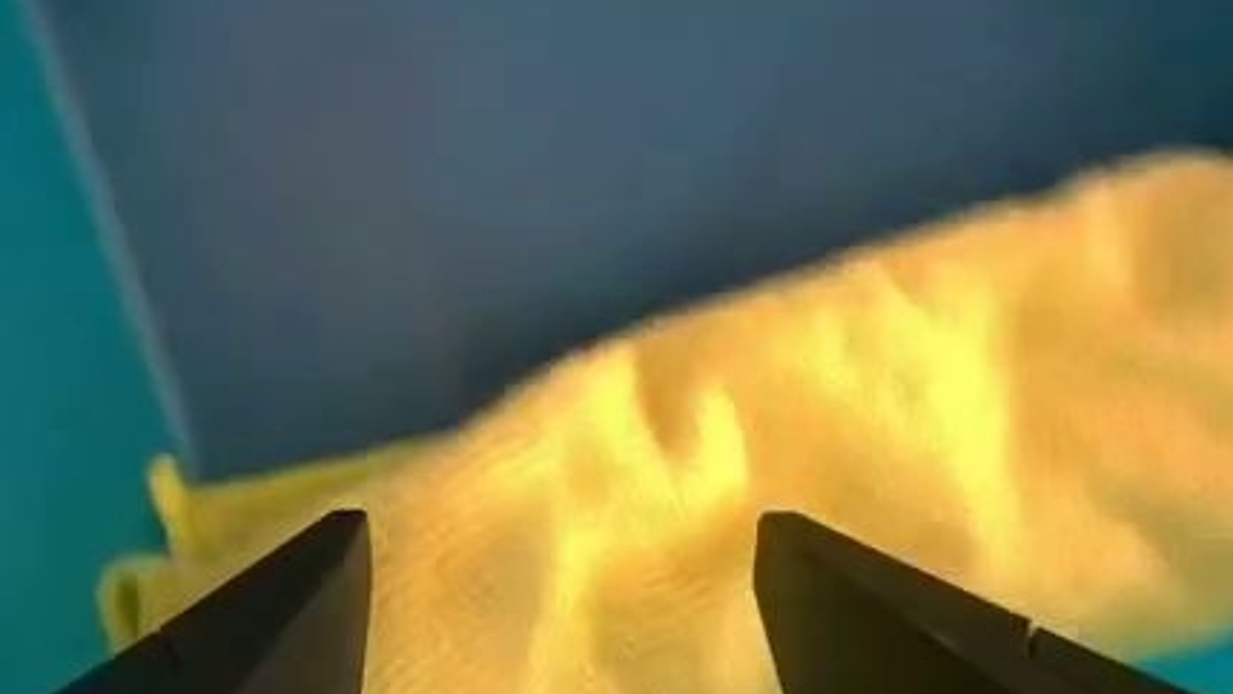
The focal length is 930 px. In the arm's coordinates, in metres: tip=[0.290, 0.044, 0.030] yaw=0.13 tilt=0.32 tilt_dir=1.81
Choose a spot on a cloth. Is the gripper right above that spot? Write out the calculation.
Cloth: at (1073, 394)
Going straight down, the gripper lands at: (586, 528)
Gap right in the image ≈ 0.066 m
Gap up in the image ≈ 0.019 m
Image right, in the arm's axes = (cos(yaw), sin(yaw)) = (cos(0.13), sin(0.13)) = (0.992, 0.130)
Image up, in the arm's axes = (-sin(yaw), cos(yaw)) = (-0.130, 0.992)
Move = gap right * image right + gap up * image up = 0.066 * (0.992, 0.130) + 0.019 * (-0.130, 0.992) = (0.063, 0.027) m
New position = tip + move = (0.290, 0.044) + (0.063, 0.027) = (0.353, 0.071) m
Length of the move = sqrt(0.063^2 + 0.027^2) = 0.069 m
Lined up (within 0.02 m)? 0.069 >= 0.02, so no
